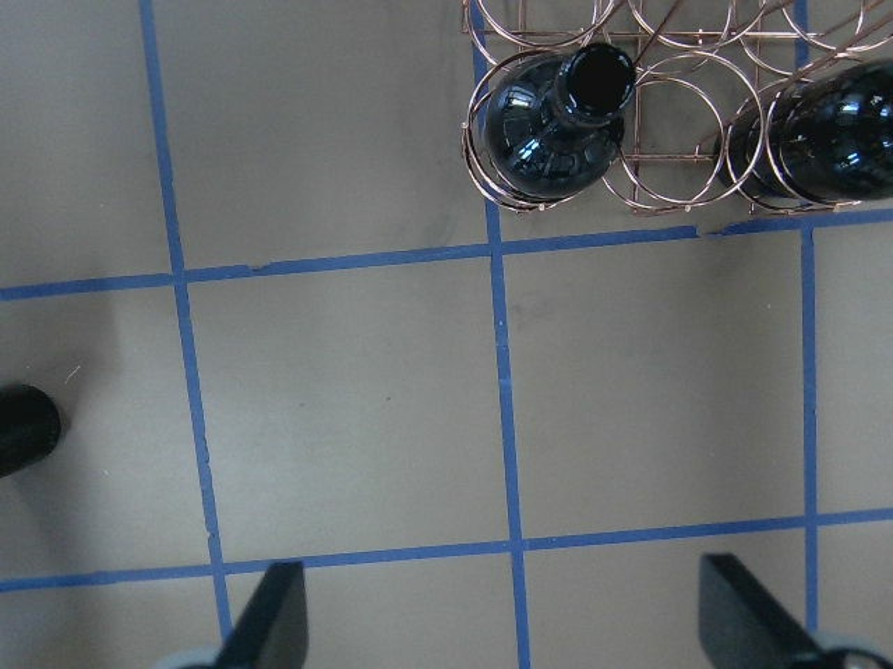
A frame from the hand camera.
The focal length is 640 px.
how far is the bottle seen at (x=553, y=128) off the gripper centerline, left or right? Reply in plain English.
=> The horizontal offset in the image from the tool tip to the bottle seen at (x=553, y=128) is 3.5 centimetres to the right.
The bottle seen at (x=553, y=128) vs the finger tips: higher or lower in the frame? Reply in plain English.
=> In the frame, the bottle seen at (x=553, y=128) appears higher than the finger tips.
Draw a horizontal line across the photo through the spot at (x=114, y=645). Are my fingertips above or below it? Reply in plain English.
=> The fingertips appear above the spot at (x=114, y=645) in the photo.
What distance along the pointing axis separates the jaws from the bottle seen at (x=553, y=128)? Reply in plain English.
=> In the gripper's forward direction, the gap from the tips to the bottle seen at (x=553, y=128) measures 14.6 centimetres.
